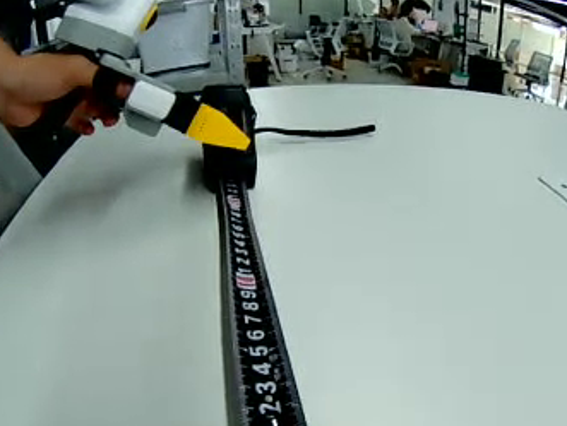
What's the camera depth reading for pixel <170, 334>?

Pixel <170, 334> sits 17.8 cm from the camera.

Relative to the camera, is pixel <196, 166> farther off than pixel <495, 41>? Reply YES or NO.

NO

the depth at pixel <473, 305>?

Looking through the camera, pixel <473, 305> is about 18.9 cm away.

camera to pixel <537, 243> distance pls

The range from the camera to pixel <537, 243> is 24.0 cm.

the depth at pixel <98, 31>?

In camera coordinates, pixel <98, 31> has a depth of 22.3 cm.

